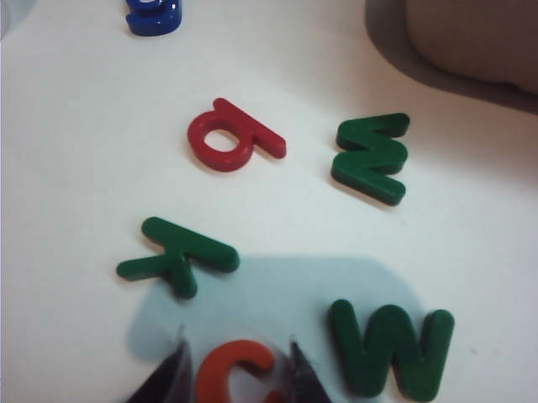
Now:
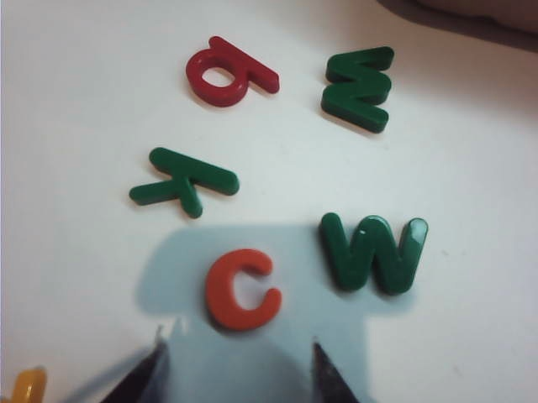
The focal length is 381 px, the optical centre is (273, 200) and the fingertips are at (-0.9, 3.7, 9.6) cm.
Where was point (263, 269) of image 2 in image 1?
[264, 366]
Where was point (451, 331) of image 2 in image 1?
out of view
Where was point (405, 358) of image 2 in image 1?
out of view
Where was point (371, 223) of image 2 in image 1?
[389, 315]
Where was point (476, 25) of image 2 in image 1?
[498, 91]
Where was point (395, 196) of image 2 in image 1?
[415, 281]
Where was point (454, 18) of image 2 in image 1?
[474, 83]
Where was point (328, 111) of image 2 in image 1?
[338, 179]
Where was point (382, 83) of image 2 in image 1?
[397, 152]
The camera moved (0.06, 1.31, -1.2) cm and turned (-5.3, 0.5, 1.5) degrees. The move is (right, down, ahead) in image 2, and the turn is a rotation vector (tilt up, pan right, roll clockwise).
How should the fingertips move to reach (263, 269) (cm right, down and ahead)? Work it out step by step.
In image 1: (264, 366)
Lens distortion: small
Corrected for the turn = (264, 366) rotated by (5.3, -0.5, -1.5) degrees = (265, 326)
Parallax in y = 326 - 269 = 57 px
Pixels from centre = 326 - 200 = 126 px
Depth = (focal length · move down - pixels from centre · move ahead) / parallax = (381 · 1.31 - 126 · (-1.2)) / 57 = (499.11 - (-151.2)) / 57 = 650.31 / 57 = 11.4 cm
Right of the camera = (x - centre x) · depth / focal length = (263 - 273) · 11.4 / 381 = -0.3 cm
Down from the camera = (y - centre y) · depth / focal length = (269 - 200) · 11.4 / 381 = 2.1 cm
From the fingertips = (right, down, depth) - fingertips = (-0.3, 2.1, 11.4) - (-0.9, 3.7, 9.6) = (0.6, -1.6, 1.8) cm
Would closing now pinch that exact spot? no
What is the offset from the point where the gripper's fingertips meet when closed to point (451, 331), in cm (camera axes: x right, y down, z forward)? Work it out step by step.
In image 1: out of view, so can't triangulate
Depth by eye ≈ 11.3 cm
Right of the camera = (x - centre x) · depth / focal length = (451 - 273) · 11.3 / 381 = 5.3 cm
Down from the camera = (y - centre y) · depth / focal length = (331 - 200) · 11.3 / 381 = 3.9 cm
From the fingertips = (right, down, depth) - fingertips = (5.3, 3.9, 11.3) - (-0.9, 3.7, 9.6) = (6.2, 0.2, 1.7) cm
Would closing now pinch that exact spot? no
